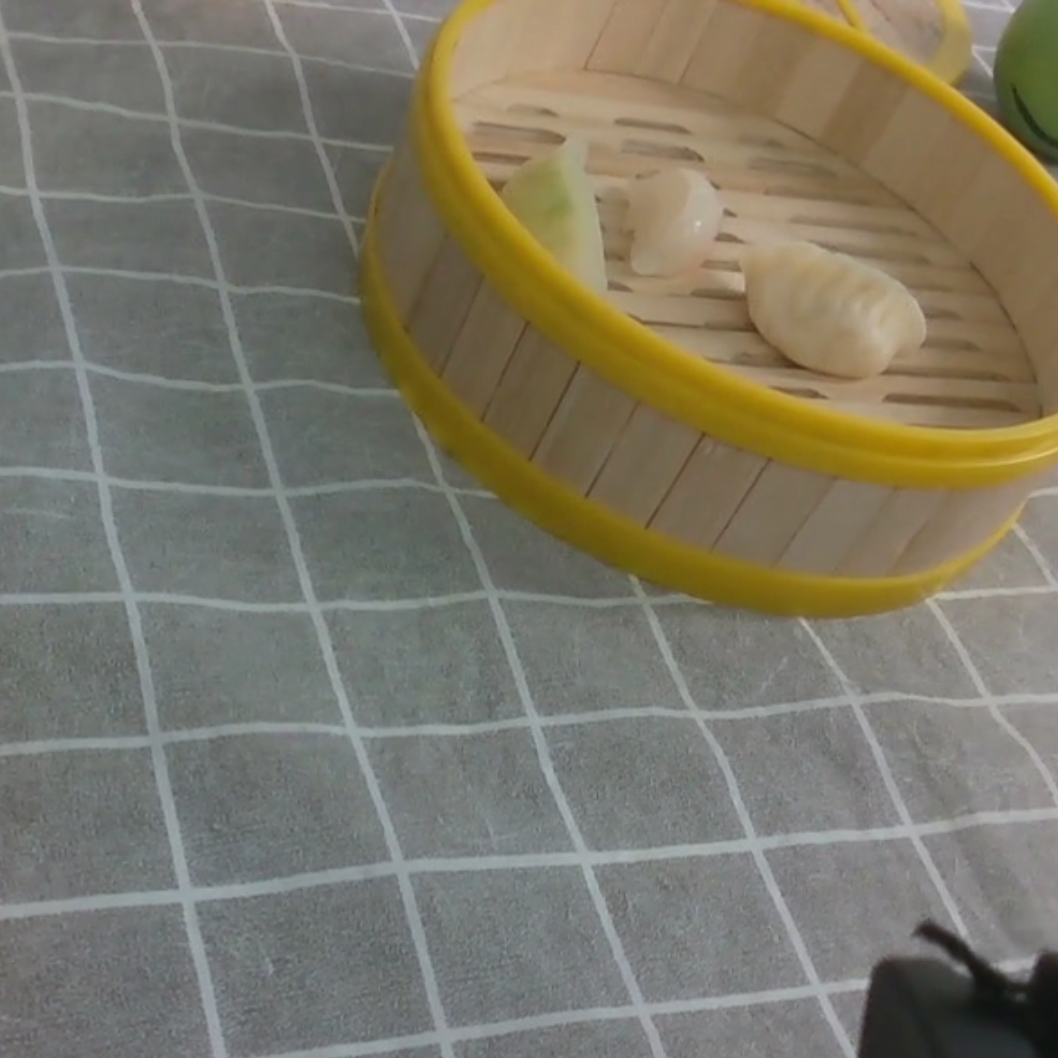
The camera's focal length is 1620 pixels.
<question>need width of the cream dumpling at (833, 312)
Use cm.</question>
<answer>Probably around 3.6 cm.</answer>
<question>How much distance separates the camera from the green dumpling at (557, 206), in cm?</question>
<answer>About 46.9 cm.</answer>
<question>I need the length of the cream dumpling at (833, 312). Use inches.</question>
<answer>2.2 in end to end.</answer>
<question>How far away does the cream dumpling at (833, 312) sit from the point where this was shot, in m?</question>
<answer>Depth: 0.480 m.</answer>
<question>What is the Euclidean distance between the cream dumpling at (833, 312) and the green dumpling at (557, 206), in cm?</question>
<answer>Somewhere around 8.8 cm.</answer>
